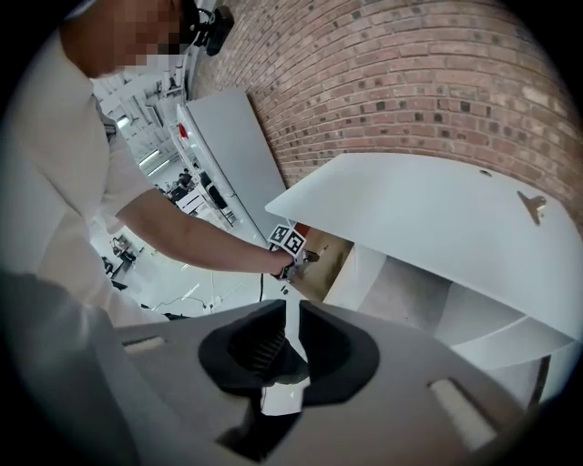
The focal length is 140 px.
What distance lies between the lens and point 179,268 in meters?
1.897

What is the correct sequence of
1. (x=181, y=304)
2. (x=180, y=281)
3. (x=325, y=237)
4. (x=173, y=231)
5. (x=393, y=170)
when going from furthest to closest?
(x=180, y=281) > (x=181, y=304) > (x=325, y=237) > (x=393, y=170) > (x=173, y=231)

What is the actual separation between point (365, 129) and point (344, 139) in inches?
5.86

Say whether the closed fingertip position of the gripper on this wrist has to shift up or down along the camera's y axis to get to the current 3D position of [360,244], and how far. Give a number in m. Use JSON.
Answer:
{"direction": "up", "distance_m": 0.029}

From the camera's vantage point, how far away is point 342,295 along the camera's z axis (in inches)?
18.46

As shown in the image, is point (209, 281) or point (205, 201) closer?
point (209, 281)

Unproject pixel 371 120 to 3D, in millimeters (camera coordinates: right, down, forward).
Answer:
(397, -564, 522)

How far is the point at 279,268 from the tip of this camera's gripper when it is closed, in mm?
306

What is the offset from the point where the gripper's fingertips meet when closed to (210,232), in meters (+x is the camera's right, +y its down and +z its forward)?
(-0.168, -0.053, 0.165)

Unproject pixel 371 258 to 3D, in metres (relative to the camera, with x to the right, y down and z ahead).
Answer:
(0.345, 0.116, 0.549)

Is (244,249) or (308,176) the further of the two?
(308,176)

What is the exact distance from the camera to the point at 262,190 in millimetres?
1294

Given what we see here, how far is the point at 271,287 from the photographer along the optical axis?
1.152 metres

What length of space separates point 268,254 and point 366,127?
78.4cm

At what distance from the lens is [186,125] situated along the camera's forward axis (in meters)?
0.738

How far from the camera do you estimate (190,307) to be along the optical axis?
1226 mm

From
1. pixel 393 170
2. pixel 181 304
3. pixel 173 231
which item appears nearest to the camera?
pixel 173 231

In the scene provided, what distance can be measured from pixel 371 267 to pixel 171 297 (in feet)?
7.684

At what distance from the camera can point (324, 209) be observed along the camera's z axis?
15.30 inches

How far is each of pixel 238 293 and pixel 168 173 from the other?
18.102ft

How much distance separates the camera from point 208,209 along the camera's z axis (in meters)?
2.038

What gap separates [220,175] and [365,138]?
1063mm

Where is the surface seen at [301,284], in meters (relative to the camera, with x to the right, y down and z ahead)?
(0.036, 0.192, 0.489)

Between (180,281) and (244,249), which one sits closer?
(244,249)

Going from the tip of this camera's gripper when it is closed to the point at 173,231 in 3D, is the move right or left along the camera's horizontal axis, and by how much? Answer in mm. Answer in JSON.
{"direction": "left", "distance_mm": 219}

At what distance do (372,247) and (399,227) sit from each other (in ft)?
0.267

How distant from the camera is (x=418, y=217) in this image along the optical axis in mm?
246
